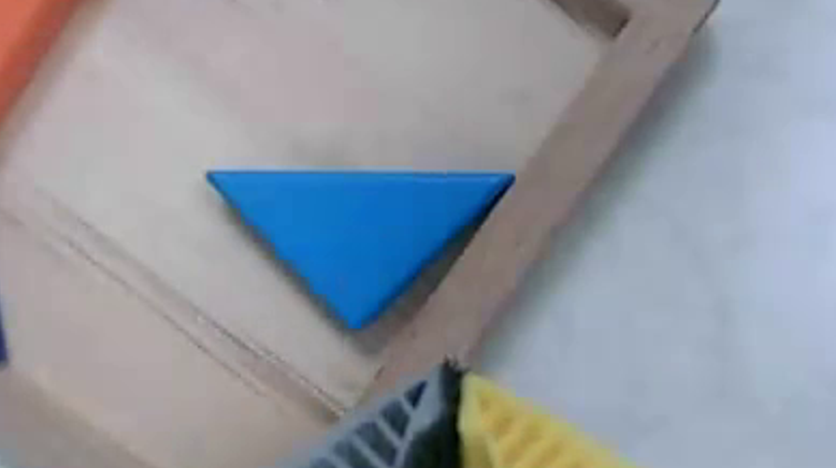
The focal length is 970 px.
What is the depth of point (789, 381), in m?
0.155
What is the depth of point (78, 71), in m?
0.163
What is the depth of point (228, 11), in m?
0.161
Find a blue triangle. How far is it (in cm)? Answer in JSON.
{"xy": [355, 235], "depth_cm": 15.3}
